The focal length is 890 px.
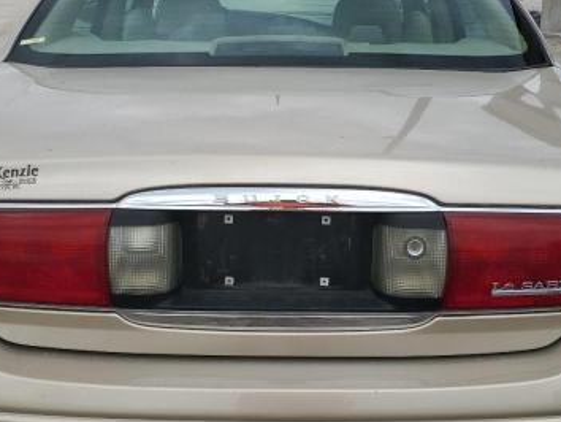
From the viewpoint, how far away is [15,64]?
255 cm

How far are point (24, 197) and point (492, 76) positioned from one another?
50.7 inches

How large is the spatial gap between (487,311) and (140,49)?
127 centimetres

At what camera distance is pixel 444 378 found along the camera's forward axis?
1712mm

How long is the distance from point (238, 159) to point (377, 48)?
1.00m

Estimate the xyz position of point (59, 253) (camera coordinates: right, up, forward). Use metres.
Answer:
(-0.42, -0.08, 1.71)

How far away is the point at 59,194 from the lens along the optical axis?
1.68 m

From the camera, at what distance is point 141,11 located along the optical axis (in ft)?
9.04

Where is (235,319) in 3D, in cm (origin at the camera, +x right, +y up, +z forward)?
(-9, -21, 174)

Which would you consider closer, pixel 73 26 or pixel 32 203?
pixel 32 203

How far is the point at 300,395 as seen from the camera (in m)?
1.68

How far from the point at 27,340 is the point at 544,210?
3.41 ft

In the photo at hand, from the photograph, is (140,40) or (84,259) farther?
(140,40)

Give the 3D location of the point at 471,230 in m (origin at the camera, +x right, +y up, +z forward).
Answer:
(0.36, -0.04, 1.69)

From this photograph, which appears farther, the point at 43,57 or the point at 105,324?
the point at 43,57

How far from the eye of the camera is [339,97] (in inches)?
79.8

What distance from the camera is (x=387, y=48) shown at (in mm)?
2533

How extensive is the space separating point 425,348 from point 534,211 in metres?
0.34

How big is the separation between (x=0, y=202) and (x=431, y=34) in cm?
150

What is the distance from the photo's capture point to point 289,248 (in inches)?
67.9

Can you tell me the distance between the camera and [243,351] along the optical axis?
5.68 feet
